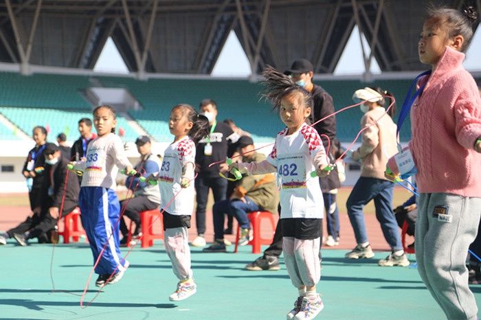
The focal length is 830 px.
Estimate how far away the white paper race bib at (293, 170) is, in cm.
547.7
